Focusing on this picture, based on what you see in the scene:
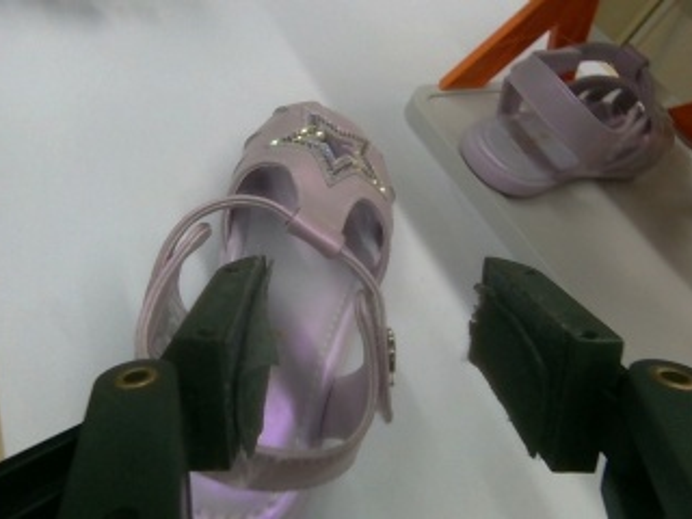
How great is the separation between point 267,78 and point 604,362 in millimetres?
249

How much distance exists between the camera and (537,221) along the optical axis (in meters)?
0.27

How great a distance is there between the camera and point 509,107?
0.927 feet

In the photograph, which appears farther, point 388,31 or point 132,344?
point 388,31

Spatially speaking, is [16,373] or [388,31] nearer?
[16,373]

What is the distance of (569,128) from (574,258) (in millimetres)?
71

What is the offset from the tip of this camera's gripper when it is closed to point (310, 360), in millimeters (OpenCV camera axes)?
(-16, 22, 29)

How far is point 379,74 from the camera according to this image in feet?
1.03

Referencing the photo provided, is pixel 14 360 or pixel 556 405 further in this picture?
pixel 14 360

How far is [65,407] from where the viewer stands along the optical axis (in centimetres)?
14.3

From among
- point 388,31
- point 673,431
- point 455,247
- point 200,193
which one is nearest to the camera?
point 673,431

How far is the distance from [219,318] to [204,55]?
9.34 inches

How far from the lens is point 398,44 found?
348 mm

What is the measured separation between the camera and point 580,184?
0.30m

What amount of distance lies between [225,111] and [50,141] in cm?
8.4

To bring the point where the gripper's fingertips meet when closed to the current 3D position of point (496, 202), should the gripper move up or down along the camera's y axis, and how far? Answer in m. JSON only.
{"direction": "up", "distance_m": 0.040}

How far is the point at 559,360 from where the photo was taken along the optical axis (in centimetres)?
7.4

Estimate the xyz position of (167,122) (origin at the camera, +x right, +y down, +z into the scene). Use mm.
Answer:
(-87, -67, 226)

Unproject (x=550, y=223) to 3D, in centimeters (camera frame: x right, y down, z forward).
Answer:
(11.6, -2.0, 26.9)

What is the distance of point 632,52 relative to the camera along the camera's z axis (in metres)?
0.25

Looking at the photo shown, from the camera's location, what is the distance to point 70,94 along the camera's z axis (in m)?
0.22

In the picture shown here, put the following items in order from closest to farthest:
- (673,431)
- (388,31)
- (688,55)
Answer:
(673,431), (388,31), (688,55)

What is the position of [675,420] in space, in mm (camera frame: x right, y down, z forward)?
(40, 20, 58)

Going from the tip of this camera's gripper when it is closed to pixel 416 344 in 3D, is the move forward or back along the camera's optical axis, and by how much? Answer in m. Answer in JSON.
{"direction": "forward", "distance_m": 0.087}

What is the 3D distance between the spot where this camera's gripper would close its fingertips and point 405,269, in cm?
11.2

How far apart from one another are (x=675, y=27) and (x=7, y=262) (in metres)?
1.83
